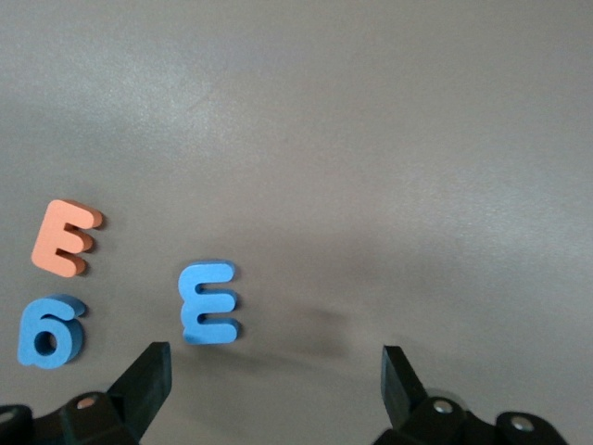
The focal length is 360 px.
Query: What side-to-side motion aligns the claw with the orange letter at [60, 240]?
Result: My estimate is 94 millimeters left.
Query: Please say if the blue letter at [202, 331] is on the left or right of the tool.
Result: My answer: left.
